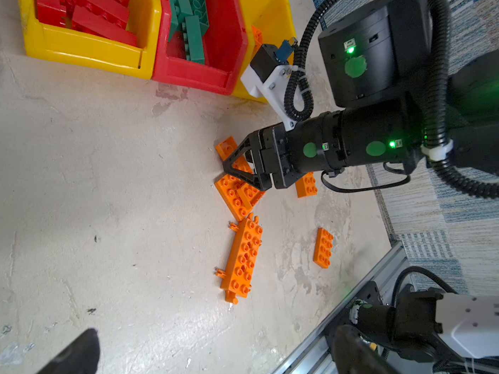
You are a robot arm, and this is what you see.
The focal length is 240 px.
| gripper advance to level with the bare yellow bin seen at x=51, y=43 (meters) | 0.202 |
| gap fingertips the red container seen at x=213, y=77 (meters) | 0.313 |
| the bare yellow bin seen at x=51, y=43 offset from gripper (L/R) (meters) | left: 0.151 |
| tool-frame up/down offset to the bare yellow bin seen at x=51, y=43 (meters) | up: 0.112 |
